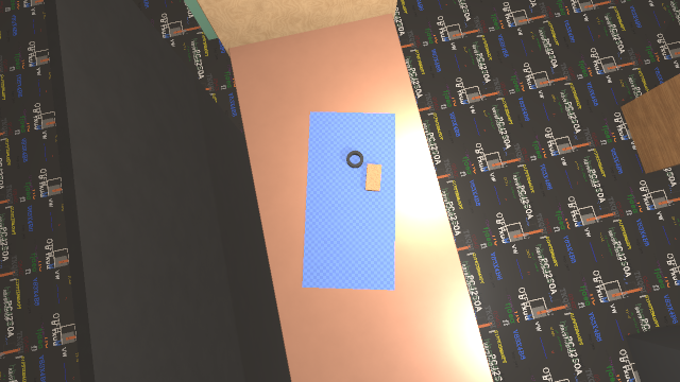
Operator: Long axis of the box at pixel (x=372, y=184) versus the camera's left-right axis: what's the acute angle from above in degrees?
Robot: Approx. 85 deg.
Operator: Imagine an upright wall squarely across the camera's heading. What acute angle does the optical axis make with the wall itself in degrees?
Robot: Approx. 10 deg.
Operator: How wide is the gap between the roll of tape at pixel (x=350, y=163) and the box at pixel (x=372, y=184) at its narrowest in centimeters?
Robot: Approx. 1.4 cm.
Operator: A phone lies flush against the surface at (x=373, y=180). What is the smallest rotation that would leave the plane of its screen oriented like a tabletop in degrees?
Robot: Approx. 0 deg.
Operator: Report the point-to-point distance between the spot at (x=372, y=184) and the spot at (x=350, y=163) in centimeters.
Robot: Approx. 8.8 cm.
